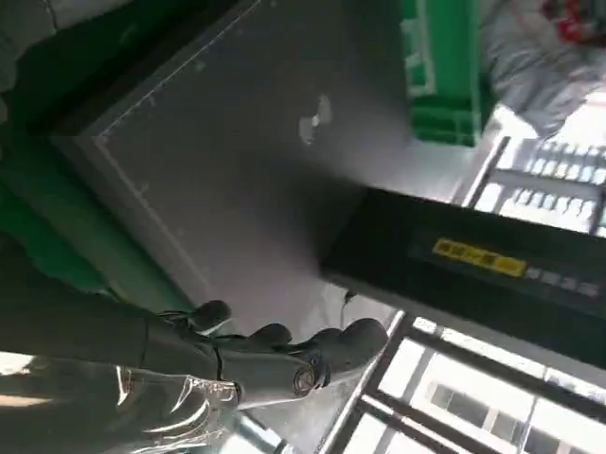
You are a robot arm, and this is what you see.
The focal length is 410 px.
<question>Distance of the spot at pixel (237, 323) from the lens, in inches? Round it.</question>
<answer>About 16 in.</answer>
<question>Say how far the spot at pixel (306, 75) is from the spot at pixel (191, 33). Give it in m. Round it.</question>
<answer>0.14 m</answer>
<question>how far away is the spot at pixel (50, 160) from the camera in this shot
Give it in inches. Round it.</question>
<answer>It's roughly 9 in from the lens.</answer>
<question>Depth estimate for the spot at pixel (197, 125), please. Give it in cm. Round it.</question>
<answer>About 30 cm.</answer>
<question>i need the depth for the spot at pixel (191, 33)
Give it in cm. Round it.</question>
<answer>The depth is 28 cm.</answer>
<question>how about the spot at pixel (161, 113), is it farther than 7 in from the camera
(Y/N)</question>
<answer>Y</answer>
